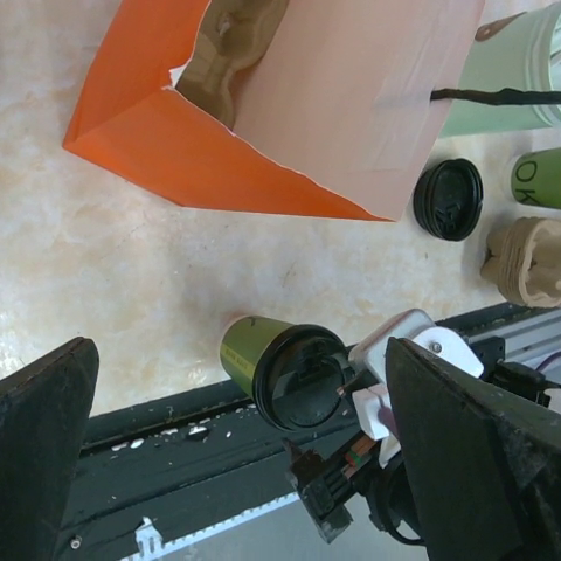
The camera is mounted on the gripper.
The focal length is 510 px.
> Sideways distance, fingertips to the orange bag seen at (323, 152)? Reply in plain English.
1.9 inches to the right, roughly.
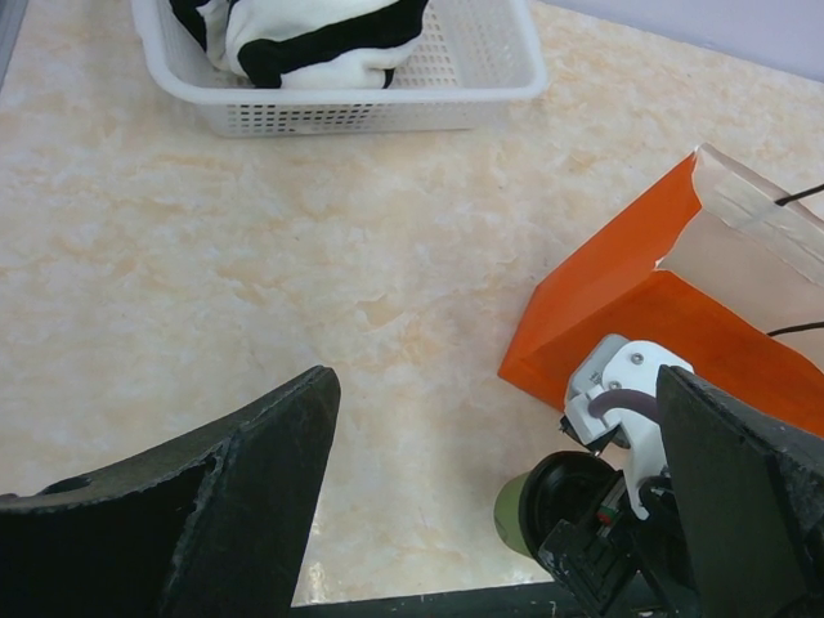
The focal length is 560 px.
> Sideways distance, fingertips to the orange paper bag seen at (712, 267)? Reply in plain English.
6.7 inches to the right, roughly.
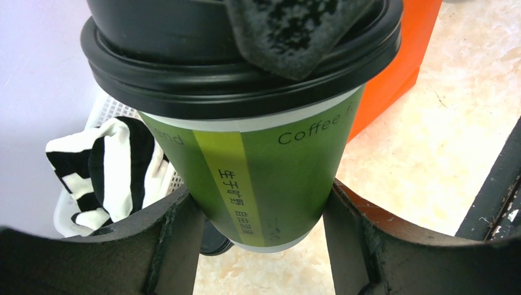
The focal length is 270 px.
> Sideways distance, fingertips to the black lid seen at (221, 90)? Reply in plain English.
0.3 inches to the left, roughly.
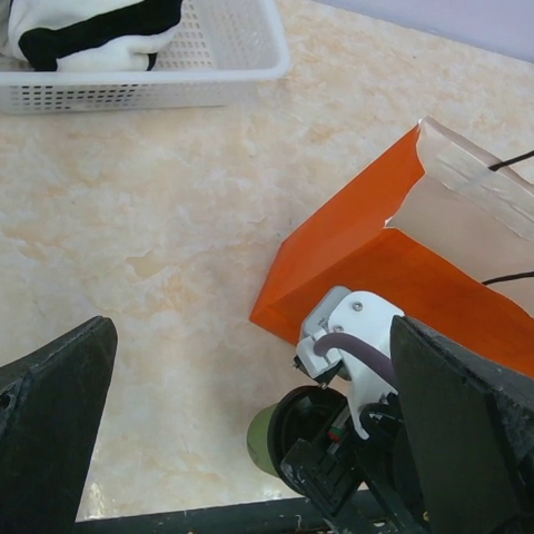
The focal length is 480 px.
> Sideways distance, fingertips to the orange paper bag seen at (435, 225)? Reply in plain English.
6.5 inches to the right, roughly.
